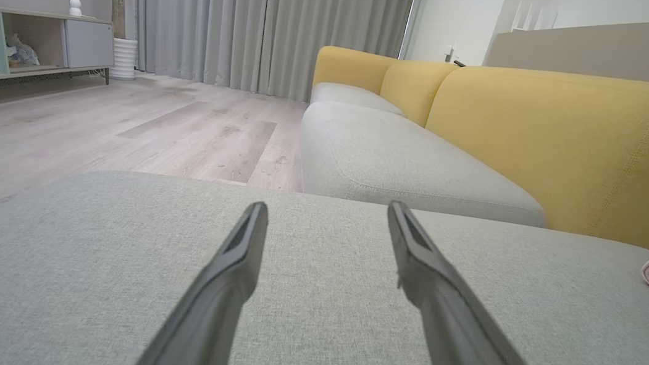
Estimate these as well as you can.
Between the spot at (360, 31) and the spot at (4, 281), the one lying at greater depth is the spot at (360, 31).
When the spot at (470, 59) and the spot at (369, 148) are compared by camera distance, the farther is the spot at (470, 59).
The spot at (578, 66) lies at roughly 112.8 cm from the camera.
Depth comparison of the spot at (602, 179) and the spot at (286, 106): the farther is the spot at (286, 106).
